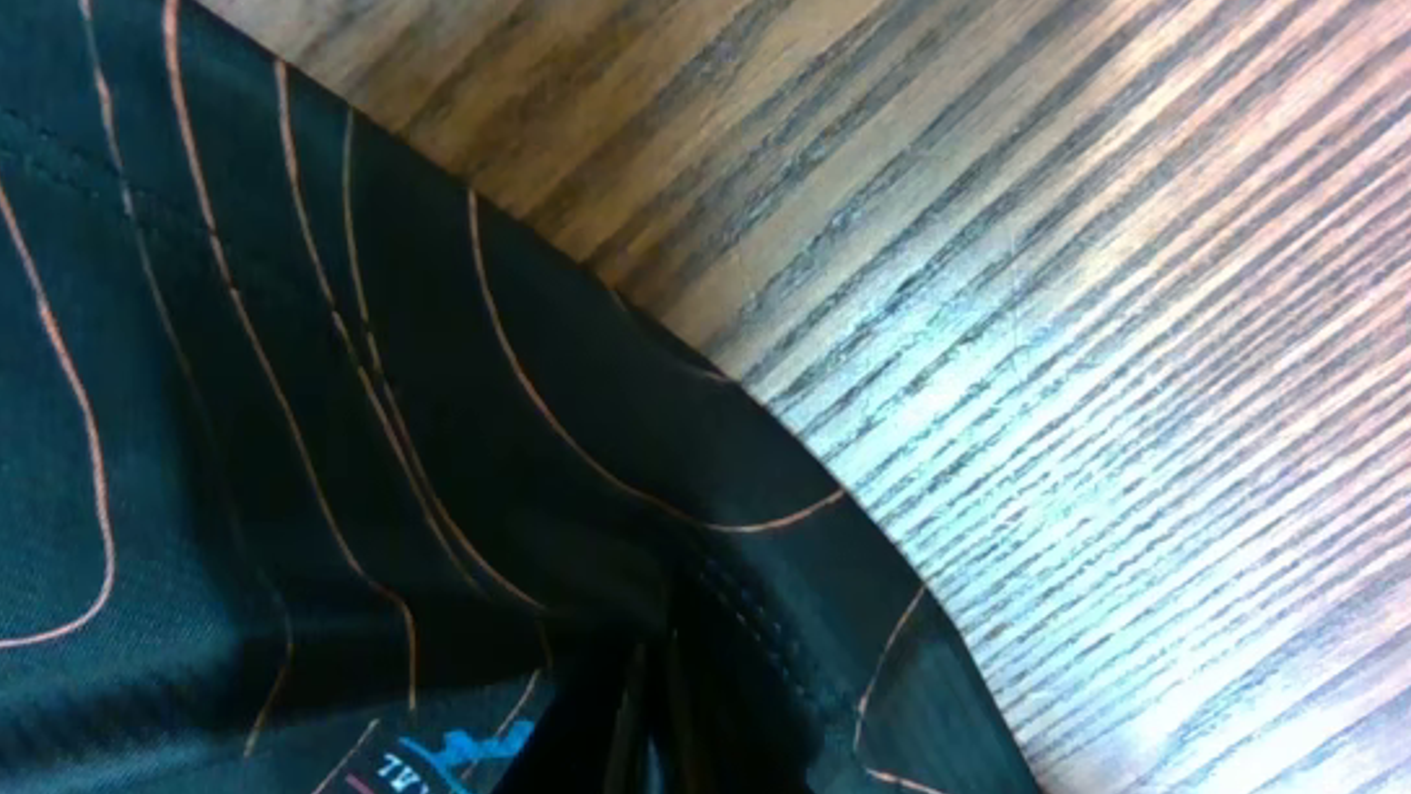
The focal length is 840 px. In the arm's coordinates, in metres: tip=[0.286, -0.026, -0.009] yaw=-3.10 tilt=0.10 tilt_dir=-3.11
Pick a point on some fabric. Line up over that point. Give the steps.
Fabric: at (333, 541)
Spot straight below the gripper: (649, 668)
Gap right in the picture: about -0.031 m
Gap up in the picture: about 0.020 m
Picture right, in the arm's axes = (cos(yaw), sin(yaw)) = (cos(-3.10), sin(-3.10)) = (-0.999, -0.042)
Picture up, in the arm's axes = (-sin(yaw), cos(yaw)) = (0.042, -0.999)
Move = gap right * picture right + gap up * picture up = -0.031 * (-0.999, -0.042) + 0.020 * (0.042, -0.999) = (0.032, -0.019) m
New position = tip + move = (0.286, -0.026) + (0.032, -0.019) = (0.318, -0.045) m
Distance to move = sqrt(0.032^2 + (-0.019)^2) = 0.037 m
Lined up to begin with (within 0.02 m)? 0.037 >= 0.02, so no
